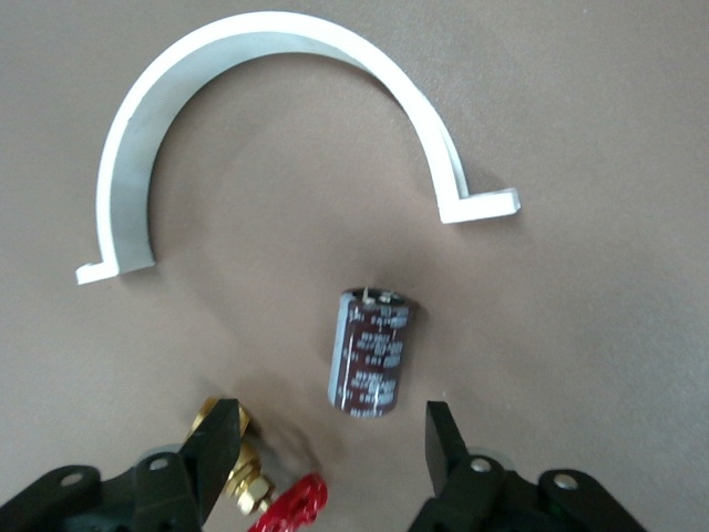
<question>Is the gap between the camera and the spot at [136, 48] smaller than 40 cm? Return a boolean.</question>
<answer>true</answer>
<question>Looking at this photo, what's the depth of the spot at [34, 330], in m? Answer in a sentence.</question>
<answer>The range from the camera to the spot at [34, 330] is 0.251 m.</answer>
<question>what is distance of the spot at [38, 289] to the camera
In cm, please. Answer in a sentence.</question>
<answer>Seen from the camera, the spot at [38, 289] lies at a depth of 24.4 cm.</answer>
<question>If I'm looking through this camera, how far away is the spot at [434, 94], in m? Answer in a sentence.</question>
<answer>The range from the camera to the spot at [434, 94] is 0.168 m.</answer>
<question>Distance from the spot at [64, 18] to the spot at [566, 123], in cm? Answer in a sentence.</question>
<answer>The actual distance between the spot at [566, 123] and the spot at [64, 18] is close to 23.6 cm.</answer>
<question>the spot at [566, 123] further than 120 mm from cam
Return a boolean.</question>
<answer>true</answer>
